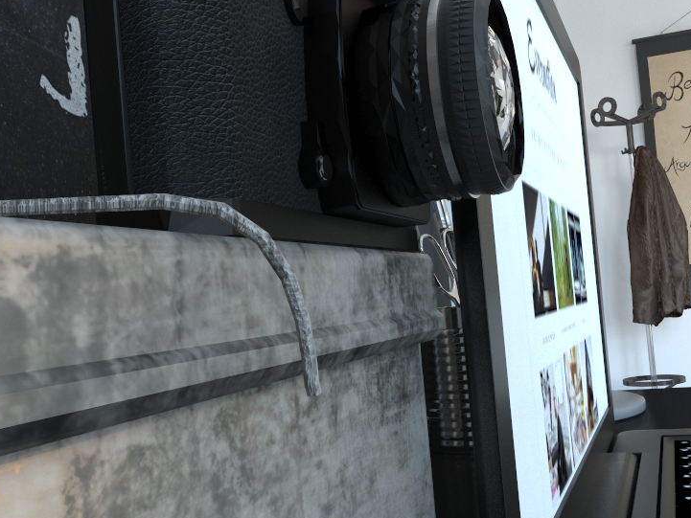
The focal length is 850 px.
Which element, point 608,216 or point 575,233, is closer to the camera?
point 575,233

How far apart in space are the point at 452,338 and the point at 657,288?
3.01 metres

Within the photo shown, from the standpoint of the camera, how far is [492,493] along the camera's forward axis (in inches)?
9.8

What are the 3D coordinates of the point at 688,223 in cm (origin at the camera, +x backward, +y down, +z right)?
(-391, -16, 159)

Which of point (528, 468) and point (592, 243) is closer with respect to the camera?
point (528, 468)

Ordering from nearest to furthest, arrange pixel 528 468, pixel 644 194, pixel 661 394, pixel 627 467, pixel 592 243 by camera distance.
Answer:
pixel 528 468
pixel 627 467
pixel 592 243
pixel 661 394
pixel 644 194

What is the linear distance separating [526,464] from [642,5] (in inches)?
164

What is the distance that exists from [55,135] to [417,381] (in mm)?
423

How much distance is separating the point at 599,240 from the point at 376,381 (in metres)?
4.07

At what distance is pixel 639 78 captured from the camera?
13.1 feet

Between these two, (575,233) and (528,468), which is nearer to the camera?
(528,468)

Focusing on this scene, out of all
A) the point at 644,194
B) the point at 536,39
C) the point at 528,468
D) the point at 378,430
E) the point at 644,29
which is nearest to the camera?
the point at 378,430

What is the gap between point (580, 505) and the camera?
41 cm

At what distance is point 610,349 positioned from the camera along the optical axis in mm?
4052

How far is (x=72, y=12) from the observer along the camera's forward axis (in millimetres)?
612

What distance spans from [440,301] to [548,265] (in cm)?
129

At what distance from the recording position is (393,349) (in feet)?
0.67

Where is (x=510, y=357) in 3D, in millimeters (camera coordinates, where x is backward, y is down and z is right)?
(-290, 34, 57)

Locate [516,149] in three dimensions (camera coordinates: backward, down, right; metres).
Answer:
(-0.21, -0.03, 0.04)

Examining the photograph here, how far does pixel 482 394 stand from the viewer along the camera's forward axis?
0.25 meters

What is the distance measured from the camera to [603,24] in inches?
161

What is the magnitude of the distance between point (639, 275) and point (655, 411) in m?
2.80

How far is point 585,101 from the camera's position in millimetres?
4120
